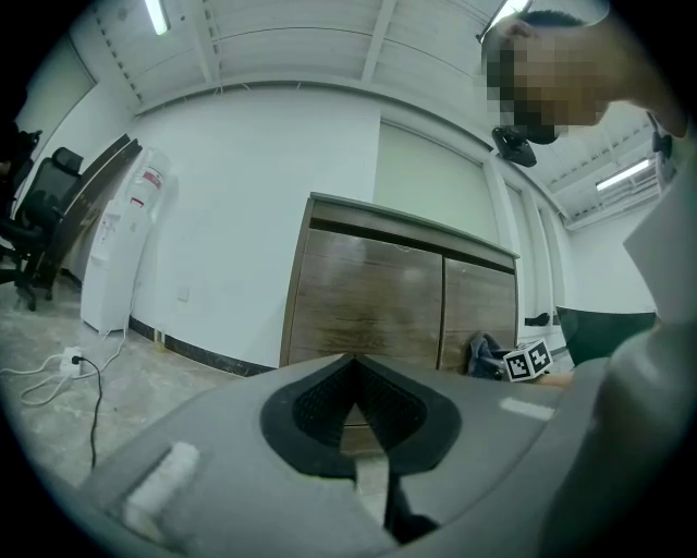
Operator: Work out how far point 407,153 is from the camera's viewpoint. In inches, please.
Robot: 54 inches.
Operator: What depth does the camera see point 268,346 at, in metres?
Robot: It's about 0.77 metres away.
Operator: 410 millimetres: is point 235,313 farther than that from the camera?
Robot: Yes.
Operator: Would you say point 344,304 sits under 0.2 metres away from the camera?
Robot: No.
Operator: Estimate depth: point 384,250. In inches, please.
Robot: That's 15 inches.
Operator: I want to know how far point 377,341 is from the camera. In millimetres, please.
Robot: Looks like 346 millimetres.
